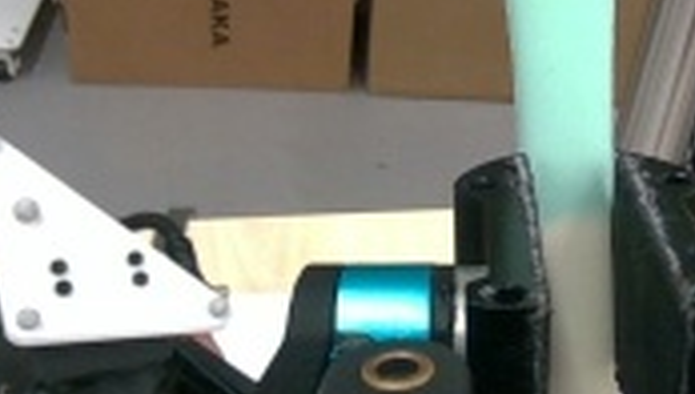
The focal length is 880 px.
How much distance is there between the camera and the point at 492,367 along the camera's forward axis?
0.247 feet

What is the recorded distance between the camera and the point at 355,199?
1789 mm

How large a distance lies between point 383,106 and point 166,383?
1.823 metres

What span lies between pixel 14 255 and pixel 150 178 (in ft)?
5.128

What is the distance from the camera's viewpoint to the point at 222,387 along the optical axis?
31.4 centimetres

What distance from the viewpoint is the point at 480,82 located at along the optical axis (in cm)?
211.9

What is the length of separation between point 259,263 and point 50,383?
13.11 inches

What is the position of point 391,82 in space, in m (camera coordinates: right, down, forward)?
(0.113, -0.276, 2.119)

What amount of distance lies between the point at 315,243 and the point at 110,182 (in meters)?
1.226

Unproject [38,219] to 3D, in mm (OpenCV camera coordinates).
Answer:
(-90, 7, 277)

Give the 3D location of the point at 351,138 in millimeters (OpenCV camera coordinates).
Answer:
(16, -130, 1973)

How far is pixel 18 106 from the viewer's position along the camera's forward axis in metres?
1.997

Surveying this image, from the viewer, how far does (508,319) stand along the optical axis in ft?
0.243

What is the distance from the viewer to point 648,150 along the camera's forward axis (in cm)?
21.7

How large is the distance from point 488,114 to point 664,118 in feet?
6.276

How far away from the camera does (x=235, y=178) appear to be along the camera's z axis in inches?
71.87

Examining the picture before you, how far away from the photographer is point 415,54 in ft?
6.803

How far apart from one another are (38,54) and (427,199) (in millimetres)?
1025
